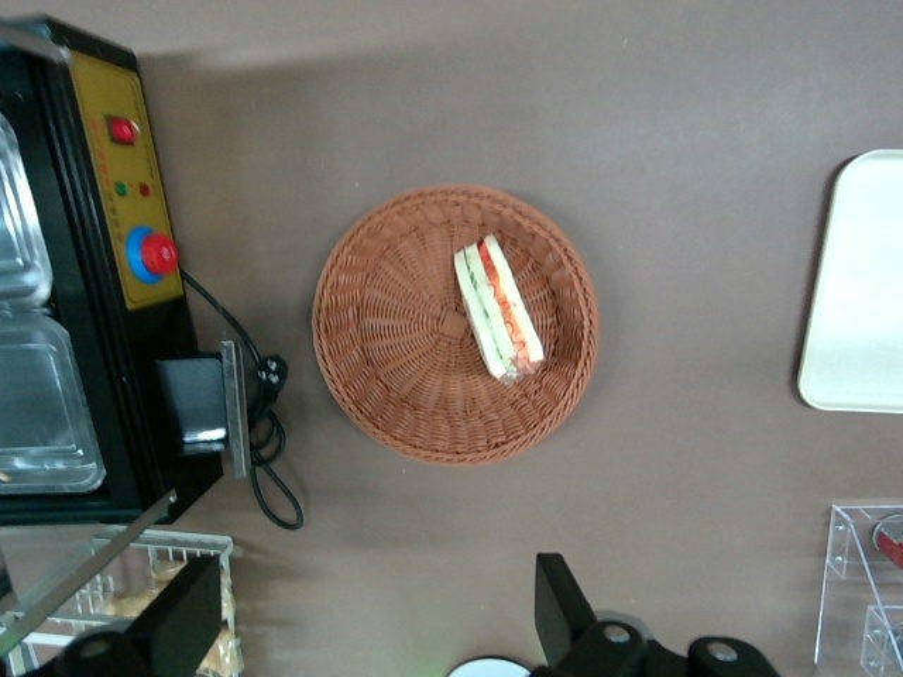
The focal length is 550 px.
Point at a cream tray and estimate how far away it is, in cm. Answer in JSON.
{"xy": [852, 282], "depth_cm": 55.1}
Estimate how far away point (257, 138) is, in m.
0.577
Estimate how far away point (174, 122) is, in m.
0.580
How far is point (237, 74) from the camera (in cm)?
56.3
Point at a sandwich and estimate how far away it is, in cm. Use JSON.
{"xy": [497, 308], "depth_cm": 50.9}
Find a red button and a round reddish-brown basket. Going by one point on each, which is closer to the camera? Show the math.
Red button: pixel (148, 254), depth ~ 53.9 cm
Round reddish-brown basket: pixel (381, 367), depth ~ 61.0 cm
Compare the depths: 53.9 < 61.0
Closer: red button
